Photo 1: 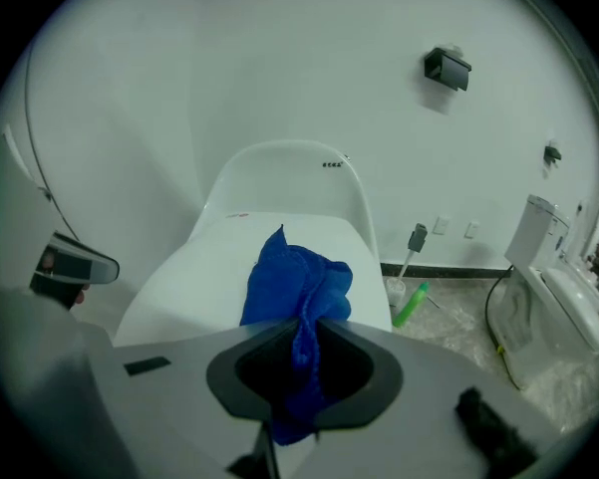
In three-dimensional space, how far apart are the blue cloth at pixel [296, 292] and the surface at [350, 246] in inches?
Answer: 6.5
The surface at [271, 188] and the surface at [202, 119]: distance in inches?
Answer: 24.7
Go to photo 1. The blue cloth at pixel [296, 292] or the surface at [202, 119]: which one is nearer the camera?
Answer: blue cloth at pixel [296, 292]
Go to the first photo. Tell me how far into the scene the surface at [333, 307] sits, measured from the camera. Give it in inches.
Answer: 4.2
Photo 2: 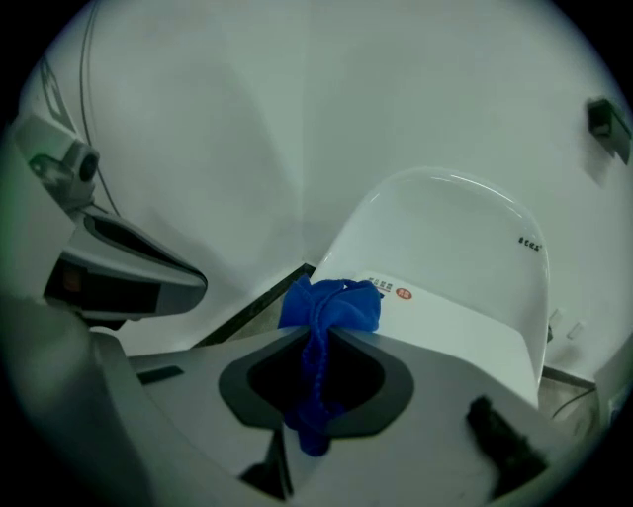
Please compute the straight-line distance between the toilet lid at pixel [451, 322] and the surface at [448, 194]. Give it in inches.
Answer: 7.1
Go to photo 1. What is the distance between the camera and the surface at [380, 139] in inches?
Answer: 19.2
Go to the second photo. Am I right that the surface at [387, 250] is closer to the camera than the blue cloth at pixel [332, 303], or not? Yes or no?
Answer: no
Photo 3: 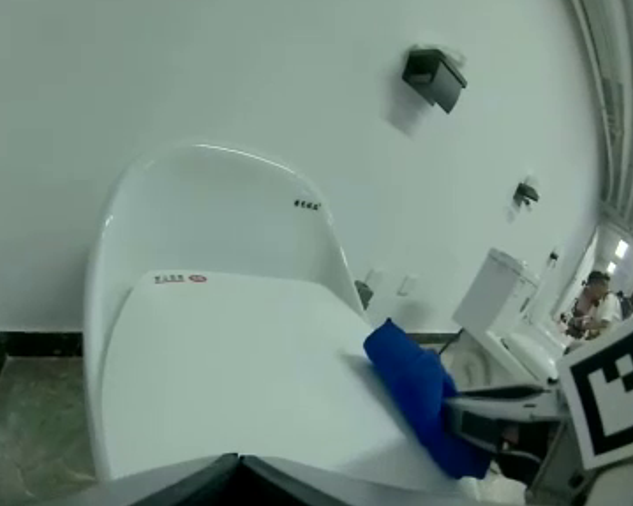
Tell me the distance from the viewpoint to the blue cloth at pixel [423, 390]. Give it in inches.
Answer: 8.5
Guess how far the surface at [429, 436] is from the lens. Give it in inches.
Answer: 8.2
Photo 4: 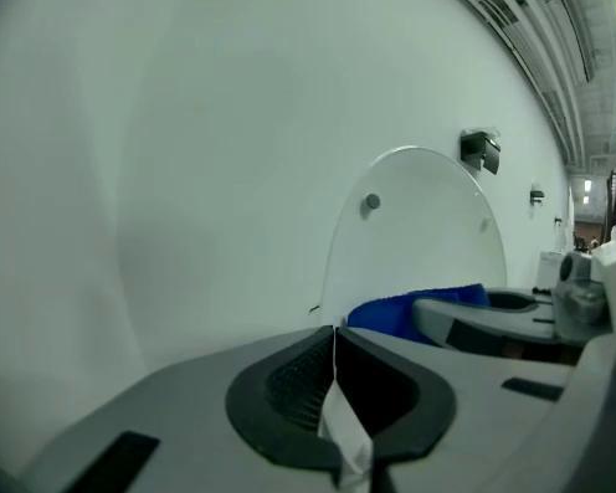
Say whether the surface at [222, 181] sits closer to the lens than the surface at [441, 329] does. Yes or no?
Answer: no
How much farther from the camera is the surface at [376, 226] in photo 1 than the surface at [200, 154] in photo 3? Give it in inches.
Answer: 12.6
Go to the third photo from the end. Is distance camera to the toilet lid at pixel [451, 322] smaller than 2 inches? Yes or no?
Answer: no
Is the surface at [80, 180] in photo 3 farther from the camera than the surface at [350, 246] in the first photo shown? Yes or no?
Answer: yes
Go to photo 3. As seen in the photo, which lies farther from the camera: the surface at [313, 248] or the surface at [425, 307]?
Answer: surface at [425, 307]
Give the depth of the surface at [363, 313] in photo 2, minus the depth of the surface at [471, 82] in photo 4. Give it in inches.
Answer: -15.4
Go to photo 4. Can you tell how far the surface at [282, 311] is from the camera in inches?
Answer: 19.0
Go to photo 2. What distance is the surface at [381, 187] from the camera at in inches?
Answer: 8.4
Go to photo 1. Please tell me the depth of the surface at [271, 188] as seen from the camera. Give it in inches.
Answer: 14.7
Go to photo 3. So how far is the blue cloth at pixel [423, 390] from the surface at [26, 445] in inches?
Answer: 29.3
